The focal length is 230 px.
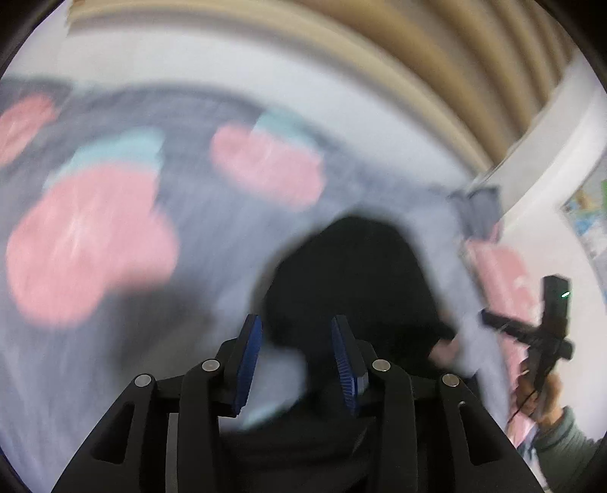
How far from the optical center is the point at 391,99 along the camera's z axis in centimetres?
44.7

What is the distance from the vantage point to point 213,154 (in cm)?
30.2

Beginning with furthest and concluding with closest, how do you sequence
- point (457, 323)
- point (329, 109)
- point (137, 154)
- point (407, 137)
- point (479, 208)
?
point (479, 208), point (407, 137), point (329, 109), point (457, 323), point (137, 154)

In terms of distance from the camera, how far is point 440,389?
6.1cm

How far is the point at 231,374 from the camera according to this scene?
73 millimetres

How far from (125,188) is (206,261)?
0.137 m

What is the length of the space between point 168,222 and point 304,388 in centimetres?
21.9

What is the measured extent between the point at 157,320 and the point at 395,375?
0.184m

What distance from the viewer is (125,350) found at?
0.139 metres

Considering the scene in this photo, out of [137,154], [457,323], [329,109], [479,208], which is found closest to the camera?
[137,154]

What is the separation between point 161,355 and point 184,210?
15.7 cm

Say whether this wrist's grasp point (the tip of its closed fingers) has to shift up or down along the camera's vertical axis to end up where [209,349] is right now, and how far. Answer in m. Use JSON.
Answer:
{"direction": "down", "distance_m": 0.043}

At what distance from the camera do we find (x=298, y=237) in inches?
12.16

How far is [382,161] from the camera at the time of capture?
0.569m

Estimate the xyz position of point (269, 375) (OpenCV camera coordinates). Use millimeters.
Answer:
(-27, 107, 195)

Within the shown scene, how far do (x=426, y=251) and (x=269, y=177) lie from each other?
0.376 metres

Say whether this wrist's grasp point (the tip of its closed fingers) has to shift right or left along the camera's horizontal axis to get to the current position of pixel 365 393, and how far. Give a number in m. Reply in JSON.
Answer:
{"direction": "right", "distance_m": 0.024}

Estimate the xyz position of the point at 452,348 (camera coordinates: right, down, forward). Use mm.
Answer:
(286, 168, 346)

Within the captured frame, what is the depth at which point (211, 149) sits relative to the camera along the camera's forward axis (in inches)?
11.99

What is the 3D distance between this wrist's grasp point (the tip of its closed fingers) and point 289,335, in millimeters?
102

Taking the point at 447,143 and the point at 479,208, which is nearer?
the point at 447,143

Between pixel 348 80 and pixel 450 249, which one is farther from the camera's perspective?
pixel 450 249

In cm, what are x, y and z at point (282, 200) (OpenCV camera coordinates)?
(-2.4, -8.3, 33.0)

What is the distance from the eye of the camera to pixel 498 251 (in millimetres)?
564

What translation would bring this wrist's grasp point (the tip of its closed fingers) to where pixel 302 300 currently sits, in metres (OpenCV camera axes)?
(0.004, 0.010, 0.116)

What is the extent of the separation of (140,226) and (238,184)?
0.475 feet

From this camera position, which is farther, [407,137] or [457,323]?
[407,137]
